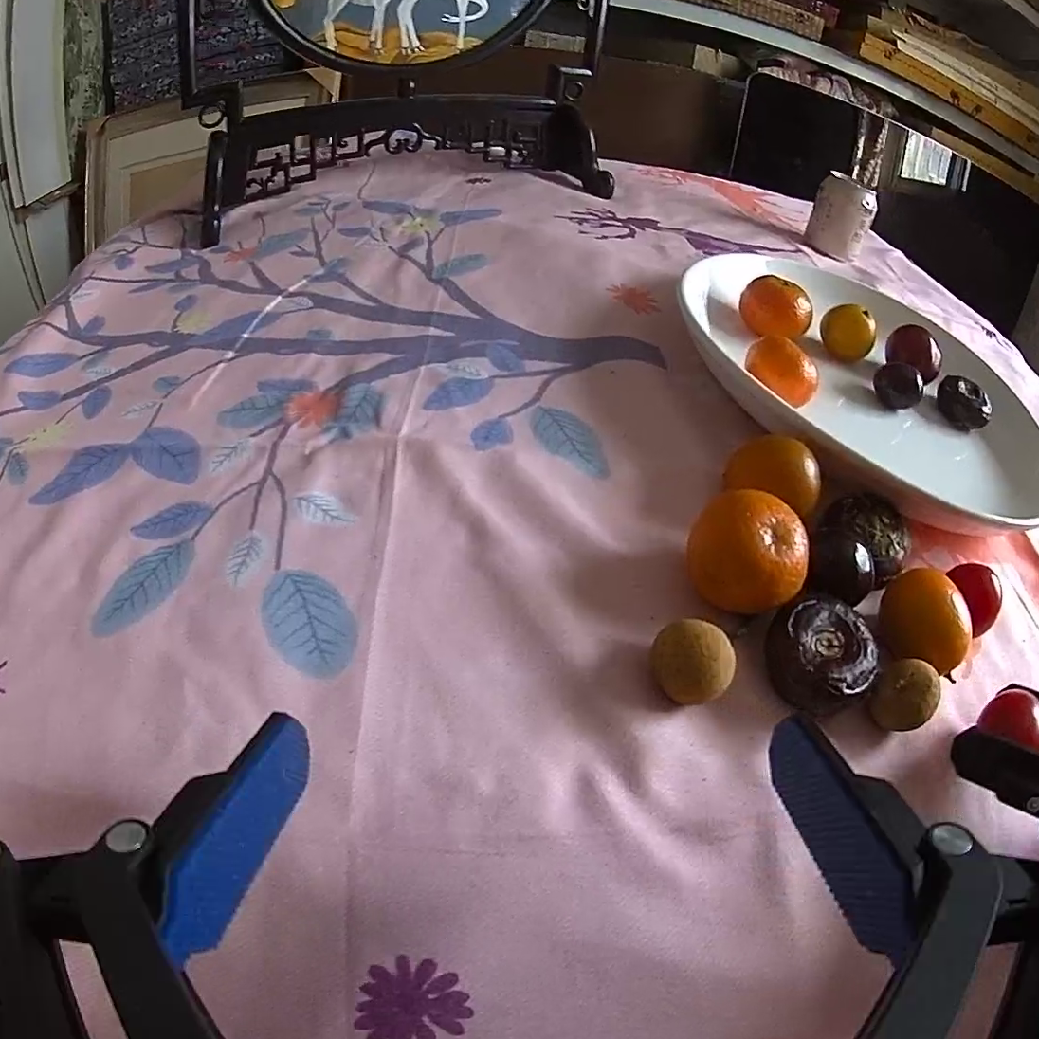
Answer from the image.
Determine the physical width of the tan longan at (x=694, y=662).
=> around 2.5cm
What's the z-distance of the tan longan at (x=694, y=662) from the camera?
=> around 15.6cm
